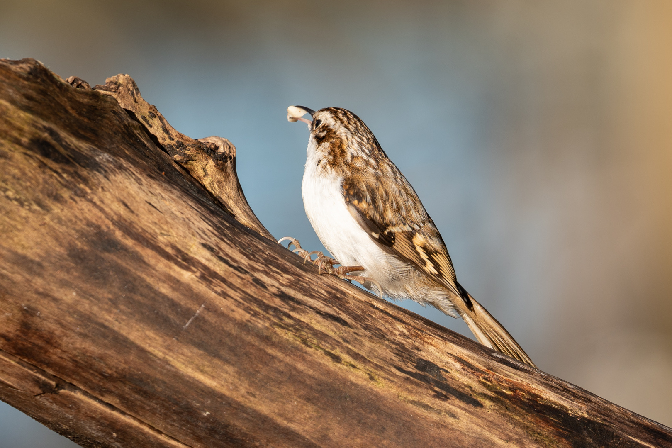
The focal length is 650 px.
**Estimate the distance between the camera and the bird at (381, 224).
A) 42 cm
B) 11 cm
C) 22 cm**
C

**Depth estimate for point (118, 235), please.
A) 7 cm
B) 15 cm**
B

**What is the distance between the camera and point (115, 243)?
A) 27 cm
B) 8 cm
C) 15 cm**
C

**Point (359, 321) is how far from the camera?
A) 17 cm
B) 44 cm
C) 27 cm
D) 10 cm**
A

